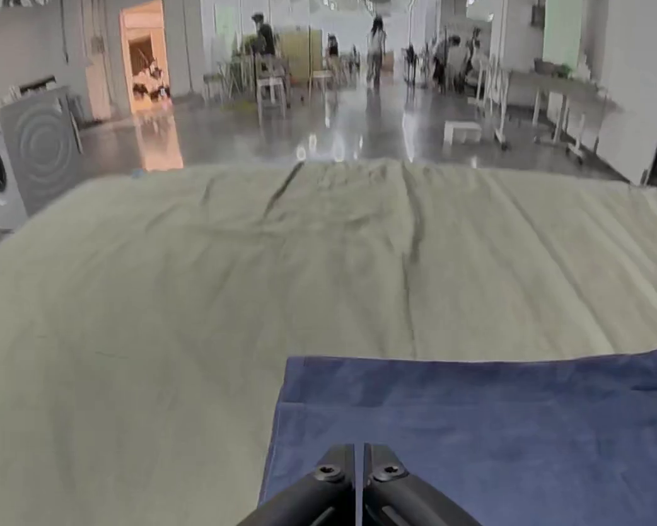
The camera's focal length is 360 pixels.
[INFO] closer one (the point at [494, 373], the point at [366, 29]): The point at [494, 373].
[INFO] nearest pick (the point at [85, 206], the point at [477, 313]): The point at [477, 313].
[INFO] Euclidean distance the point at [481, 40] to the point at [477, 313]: 720 centimeters.
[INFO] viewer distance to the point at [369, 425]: 25 centimeters.
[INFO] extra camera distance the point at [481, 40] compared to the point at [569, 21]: 289 centimeters.
